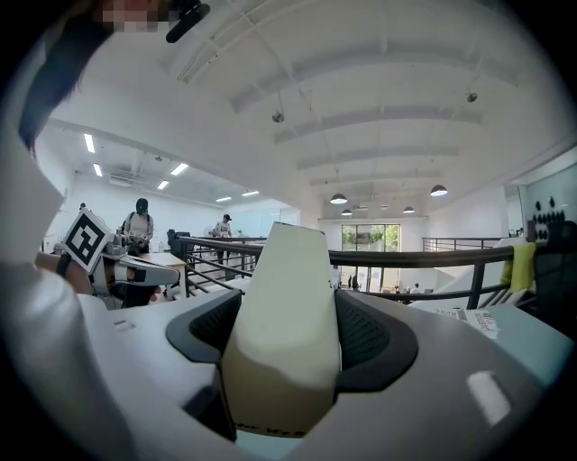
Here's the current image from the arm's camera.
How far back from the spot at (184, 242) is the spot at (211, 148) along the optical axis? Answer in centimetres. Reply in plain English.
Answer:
The spot at (211, 148) sits deeper in the scene than the spot at (184, 242), by 33cm.
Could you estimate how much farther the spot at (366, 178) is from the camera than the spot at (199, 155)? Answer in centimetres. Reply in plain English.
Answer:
The camera's distance to the spot at (366, 178) is greater than its distance to the spot at (199, 155) by 249cm.
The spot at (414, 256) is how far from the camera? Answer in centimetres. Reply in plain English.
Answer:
The camera sees the spot at (414, 256) at a depth of 49cm.
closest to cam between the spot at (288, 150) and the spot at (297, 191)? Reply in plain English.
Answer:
Between the spot at (288, 150) and the spot at (297, 191), the lens is nearest to the spot at (288, 150).
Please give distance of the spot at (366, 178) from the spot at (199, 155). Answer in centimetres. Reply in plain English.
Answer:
The vector from the spot at (366, 178) to the spot at (199, 155) has a length of 480cm.
